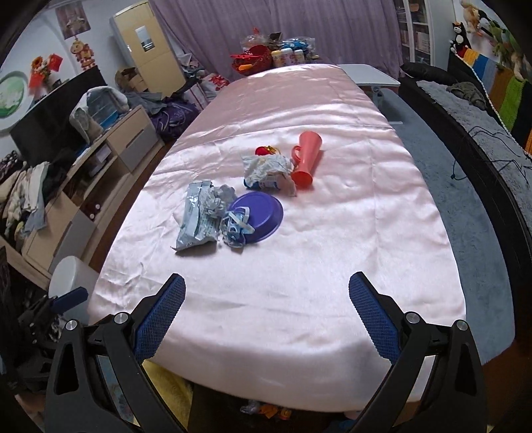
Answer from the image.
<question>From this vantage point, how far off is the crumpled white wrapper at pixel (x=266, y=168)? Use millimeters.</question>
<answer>Around 256 millimeters</answer>
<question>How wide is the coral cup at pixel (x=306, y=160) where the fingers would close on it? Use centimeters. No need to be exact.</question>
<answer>Around 4 centimeters</answer>
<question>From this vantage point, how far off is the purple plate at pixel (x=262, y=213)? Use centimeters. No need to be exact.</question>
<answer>Around 24 centimeters</answer>
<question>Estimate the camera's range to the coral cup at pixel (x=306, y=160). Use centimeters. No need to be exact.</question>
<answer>Around 27 centimeters</answer>
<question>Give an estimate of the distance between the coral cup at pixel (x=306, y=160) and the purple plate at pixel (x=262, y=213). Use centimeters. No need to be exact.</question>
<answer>Around 10 centimeters</answer>
